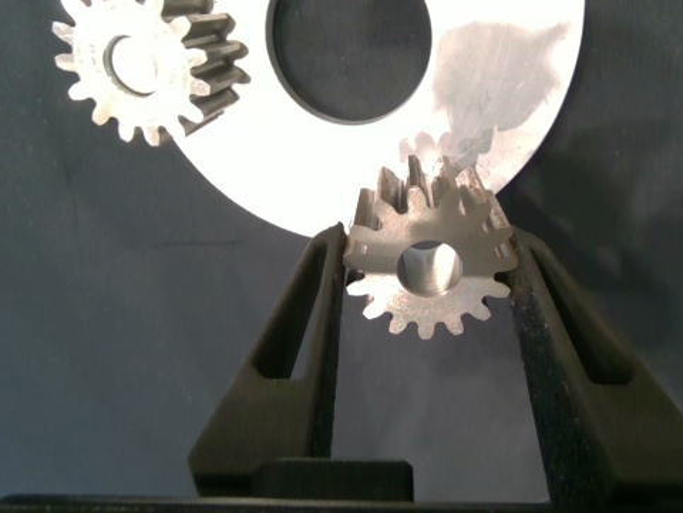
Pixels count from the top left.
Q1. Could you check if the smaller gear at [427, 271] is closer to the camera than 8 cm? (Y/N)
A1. N

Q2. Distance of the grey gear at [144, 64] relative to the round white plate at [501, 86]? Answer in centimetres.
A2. 10.3

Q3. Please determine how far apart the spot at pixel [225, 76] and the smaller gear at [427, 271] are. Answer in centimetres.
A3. 8.1

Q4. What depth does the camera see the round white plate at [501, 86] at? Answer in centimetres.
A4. 14.1

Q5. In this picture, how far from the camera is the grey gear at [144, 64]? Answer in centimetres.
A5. 12.5

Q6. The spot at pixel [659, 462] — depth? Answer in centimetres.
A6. 6.0

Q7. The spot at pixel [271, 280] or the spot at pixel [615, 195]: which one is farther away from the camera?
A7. spot at pixel [271, 280]

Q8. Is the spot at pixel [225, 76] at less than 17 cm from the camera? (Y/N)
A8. Y

